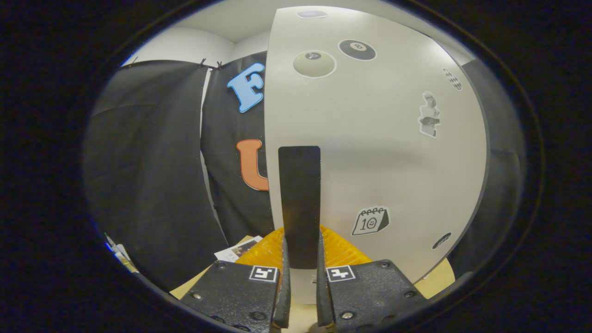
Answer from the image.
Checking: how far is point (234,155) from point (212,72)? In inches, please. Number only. 30.3
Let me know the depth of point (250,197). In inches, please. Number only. 31.3
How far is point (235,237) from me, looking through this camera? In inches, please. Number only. 33.7
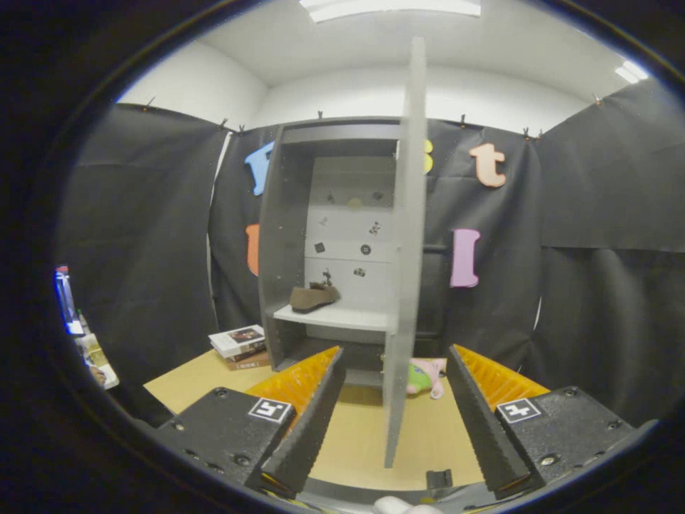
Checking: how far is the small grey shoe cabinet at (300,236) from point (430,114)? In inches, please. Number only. 36.5
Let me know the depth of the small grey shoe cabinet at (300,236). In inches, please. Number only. 31.1
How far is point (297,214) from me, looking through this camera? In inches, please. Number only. 29.4
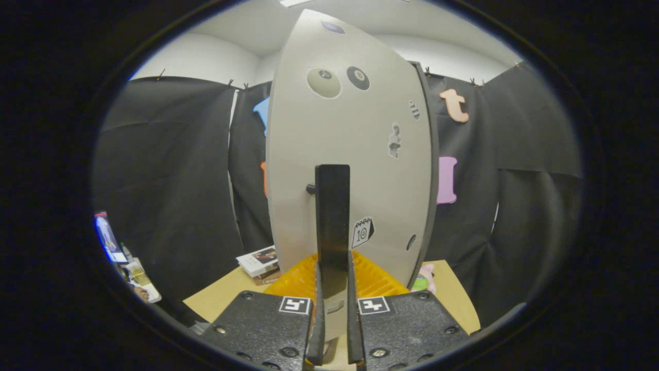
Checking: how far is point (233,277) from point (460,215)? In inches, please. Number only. 48.6
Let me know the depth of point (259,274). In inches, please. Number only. 22.8
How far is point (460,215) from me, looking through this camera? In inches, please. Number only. 27.5
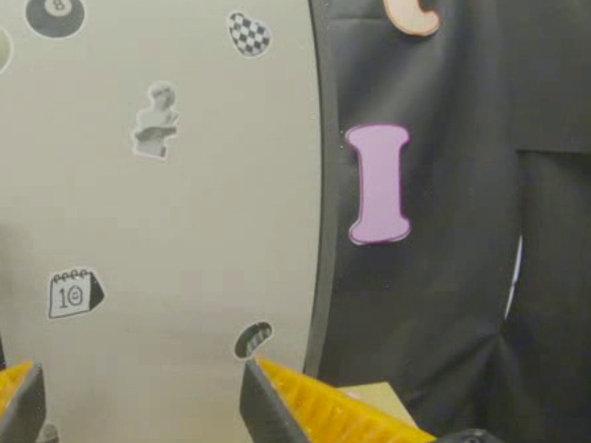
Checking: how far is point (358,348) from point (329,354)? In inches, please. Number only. 2.8
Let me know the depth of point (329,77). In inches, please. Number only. 14.2
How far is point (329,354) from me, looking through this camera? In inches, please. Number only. 37.1
